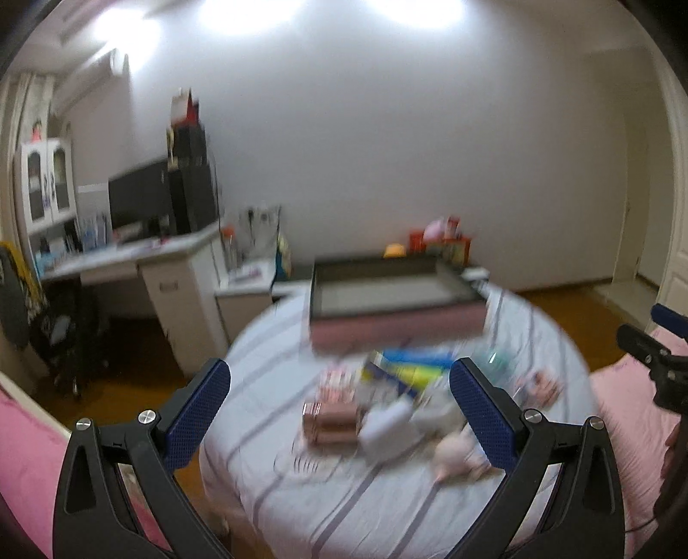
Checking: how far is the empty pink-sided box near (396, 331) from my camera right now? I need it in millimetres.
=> 376 mm
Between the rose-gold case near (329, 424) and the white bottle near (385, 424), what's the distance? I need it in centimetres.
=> 5.5 cm
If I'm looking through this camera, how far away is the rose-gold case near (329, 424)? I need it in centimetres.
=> 22.8 cm
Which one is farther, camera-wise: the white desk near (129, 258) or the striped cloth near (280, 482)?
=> The white desk
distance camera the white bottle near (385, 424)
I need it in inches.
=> 8.2 in
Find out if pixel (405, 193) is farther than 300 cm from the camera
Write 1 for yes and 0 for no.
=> 0
